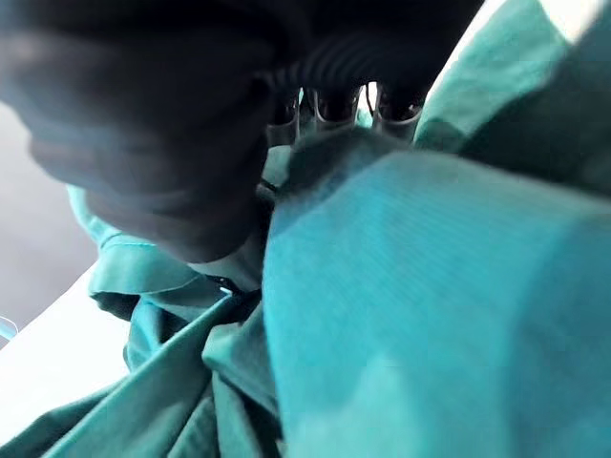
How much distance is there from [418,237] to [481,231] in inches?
0.40

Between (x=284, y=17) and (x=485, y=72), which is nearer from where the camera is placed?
(x=284, y=17)

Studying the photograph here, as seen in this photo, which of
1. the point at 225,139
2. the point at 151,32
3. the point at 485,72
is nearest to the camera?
the point at 151,32

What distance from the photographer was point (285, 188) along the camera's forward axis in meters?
0.086

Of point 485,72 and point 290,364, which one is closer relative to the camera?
point 290,364

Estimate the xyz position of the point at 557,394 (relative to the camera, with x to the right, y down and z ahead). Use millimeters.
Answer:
(40, 23, 45)

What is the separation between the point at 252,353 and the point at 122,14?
0.237 feet

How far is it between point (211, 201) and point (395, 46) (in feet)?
0.176

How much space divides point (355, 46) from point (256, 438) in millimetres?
90

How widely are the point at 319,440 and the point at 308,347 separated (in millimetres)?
18

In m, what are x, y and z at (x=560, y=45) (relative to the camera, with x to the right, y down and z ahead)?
(0.116, -0.085, 0.128)

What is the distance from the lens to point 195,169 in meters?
0.063

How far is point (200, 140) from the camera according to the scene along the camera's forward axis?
0.059 metres

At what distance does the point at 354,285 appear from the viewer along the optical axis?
6.3 centimetres

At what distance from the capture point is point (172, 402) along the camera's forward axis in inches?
3.13

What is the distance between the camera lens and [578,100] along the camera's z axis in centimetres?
11.1

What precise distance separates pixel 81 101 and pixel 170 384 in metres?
0.068

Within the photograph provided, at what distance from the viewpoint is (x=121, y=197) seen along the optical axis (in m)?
0.068

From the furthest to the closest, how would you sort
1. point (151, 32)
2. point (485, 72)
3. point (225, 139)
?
1. point (485, 72)
2. point (225, 139)
3. point (151, 32)

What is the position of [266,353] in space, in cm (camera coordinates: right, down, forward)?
(-0.6, 2.9, 7.8)

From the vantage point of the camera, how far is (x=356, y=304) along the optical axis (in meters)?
0.062

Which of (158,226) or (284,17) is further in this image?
(158,226)

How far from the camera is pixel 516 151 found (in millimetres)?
127
